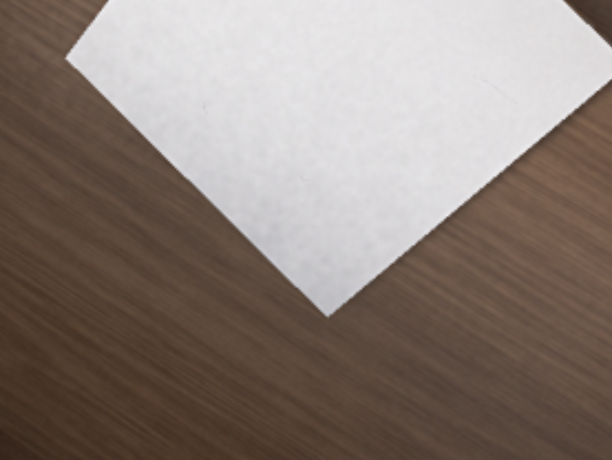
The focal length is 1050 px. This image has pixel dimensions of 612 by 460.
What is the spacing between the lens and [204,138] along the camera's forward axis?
0.187 metres

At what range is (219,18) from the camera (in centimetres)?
17.7

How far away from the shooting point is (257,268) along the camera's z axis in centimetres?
19.7

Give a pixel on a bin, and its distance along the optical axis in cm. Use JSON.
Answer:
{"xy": [71, 346], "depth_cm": 21.9}

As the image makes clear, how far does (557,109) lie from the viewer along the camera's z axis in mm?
167

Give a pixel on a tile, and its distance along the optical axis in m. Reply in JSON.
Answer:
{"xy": [336, 38], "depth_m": 0.172}

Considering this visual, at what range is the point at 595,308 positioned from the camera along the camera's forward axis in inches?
7.11

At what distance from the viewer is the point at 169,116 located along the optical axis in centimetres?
18.7

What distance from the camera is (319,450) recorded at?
209 millimetres

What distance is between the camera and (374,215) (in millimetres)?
183
